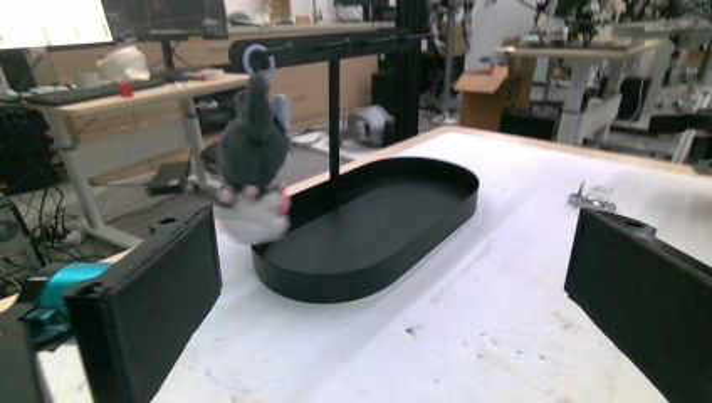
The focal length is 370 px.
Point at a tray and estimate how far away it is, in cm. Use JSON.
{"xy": [375, 217], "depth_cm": 42.2}
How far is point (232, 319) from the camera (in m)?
0.28
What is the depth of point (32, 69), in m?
1.32
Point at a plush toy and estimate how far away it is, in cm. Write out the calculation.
Location: (252, 145)
Edges: (217, 160), (284, 160)
Size in pixels = 284 - 217 = 67 px
Real size ~ 5.8 cm
Depth = focal length * real size / size in pixels = 370 * 5.8 / 67 = 32.0 cm
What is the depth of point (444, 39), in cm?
346.2
